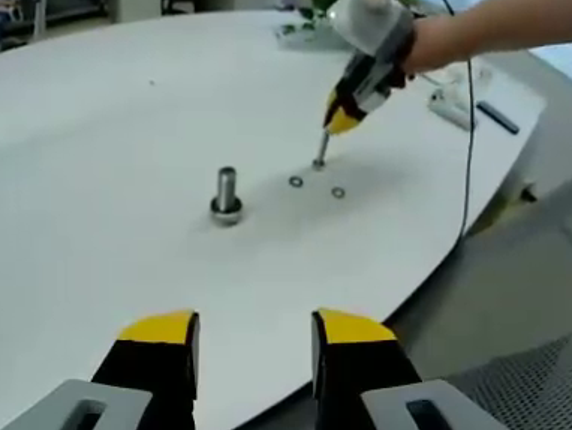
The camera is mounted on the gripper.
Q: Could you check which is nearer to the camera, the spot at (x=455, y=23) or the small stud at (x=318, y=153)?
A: The spot at (x=455, y=23)
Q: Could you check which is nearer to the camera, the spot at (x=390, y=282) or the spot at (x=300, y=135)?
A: The spot at (x=390, y=282)
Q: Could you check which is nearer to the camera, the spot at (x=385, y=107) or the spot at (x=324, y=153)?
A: The spot at (x=324, y=153)
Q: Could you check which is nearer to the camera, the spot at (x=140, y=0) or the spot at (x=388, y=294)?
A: The spot at (x=388, y=294)
